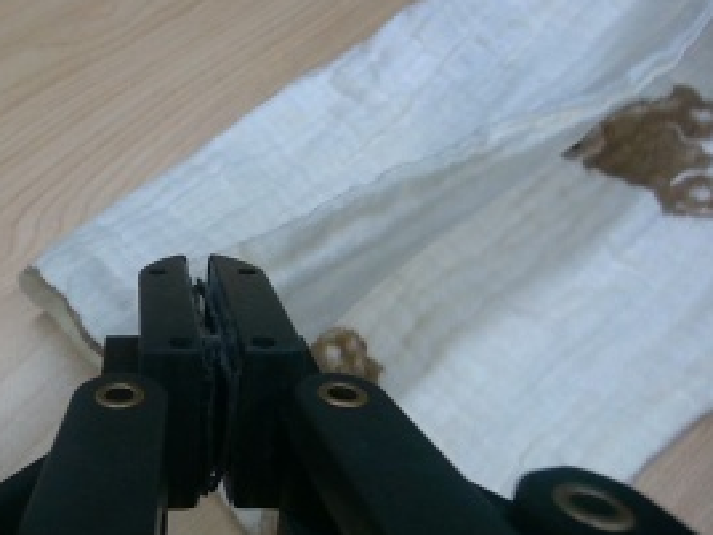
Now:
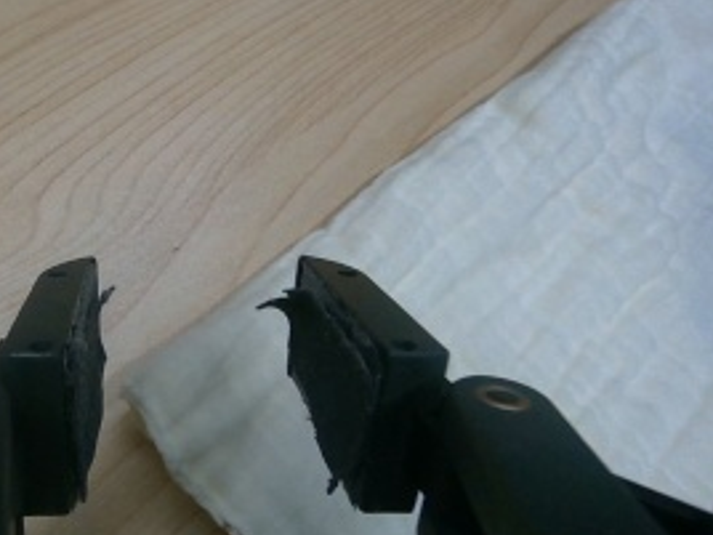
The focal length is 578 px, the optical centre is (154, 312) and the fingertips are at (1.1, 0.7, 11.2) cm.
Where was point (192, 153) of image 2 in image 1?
[133, 182]
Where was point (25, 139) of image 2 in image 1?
[5, 180]
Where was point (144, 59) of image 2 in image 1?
[98, 113]
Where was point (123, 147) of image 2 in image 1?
[80, 181]
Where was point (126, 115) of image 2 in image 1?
[82, 157]
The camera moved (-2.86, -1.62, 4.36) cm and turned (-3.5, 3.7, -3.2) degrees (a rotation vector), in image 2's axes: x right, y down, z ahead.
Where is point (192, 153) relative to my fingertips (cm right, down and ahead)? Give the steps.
In image 1: (133, 182)
Lens distortion: small
With the camera's turn undone = (133, 182) rotated by (3.5, -3.7, 3.2) degrees = (103, 142)
Disparity in x = 103 - 192 = -89 px
Pixels from centre = 103 - 154 = -51 px
Depth = (focal length · move right - pixels from centre · move ahead) / disparity = (578 · (-2.86) - (-51) · 4.36) / (-89) = (-1653.08 - (-222.36)) / (-89) = -1430.72 / (-89) = 16.1 cm
Right of the camera = (x - centre x) · depth / focal length = (192 - 154) · 16.1 / 578 = 1.1 cm
Down from the camera = (y - centre y) · depth / focal length = (153 - 312) · 16.1 / 578 = -4.4 cm
From the fingertips = (right, down, depth) - fingertips = (1.1, -4.4, 16.1) - (1.1, 0.7, 11.2) = (0.0, -5.1, 4.9) cm
If I closed now, would that point be between the fingertips? no
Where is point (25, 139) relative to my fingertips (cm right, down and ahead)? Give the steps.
In image 1: (5, 180)
Lens distortion: small
With the camera's turn undone = (5, 180) rotated by (3.5, -3.7, 3.2) degrees = (-29, 130)
Disparity in x = -29 - 25 = -54 px
Pixels from centre = -29 - 154 = -183 px
Depth = (focal length · move right - pixels from centre · move ahead) / disparity = (578 · (-2.86) - (-183) · 4.36) / (-54) = (-1653.08 - (-797.88)) / (-54) = -855.2 / (-54) = 15.8 cm
Right of the camera = (x - centre x) · depth / focal length = (25 - 154) · 15.8 / 578 = -3.5 cm
Down from the camera = (y - centre y) · depth / focal length = (139 - 312) · 15.8 / 578 = -4.7 cm
From the fingertips = (right, down, depth) - fingertips = (-3.5, -4.7, 15.8) - (1.1, 0.7, 11.2) = (-4.6, -5.4, 4.6) cm
If I closed now, would that point be between the fingertips? no
